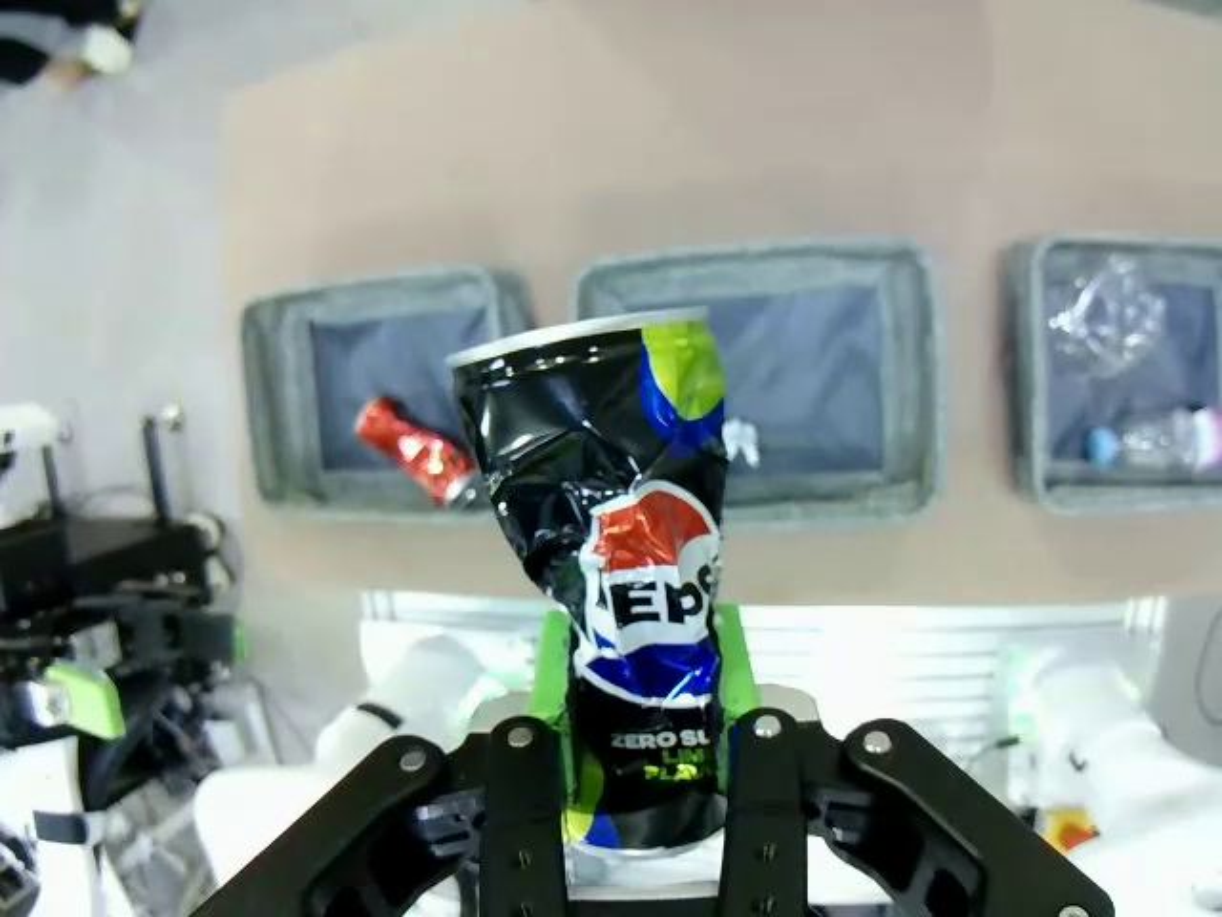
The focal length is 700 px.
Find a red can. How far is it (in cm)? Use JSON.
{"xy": [440, 467], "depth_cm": 63.2}
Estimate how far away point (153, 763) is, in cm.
220.1
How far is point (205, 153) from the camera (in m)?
1.70
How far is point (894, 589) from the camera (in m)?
0.60
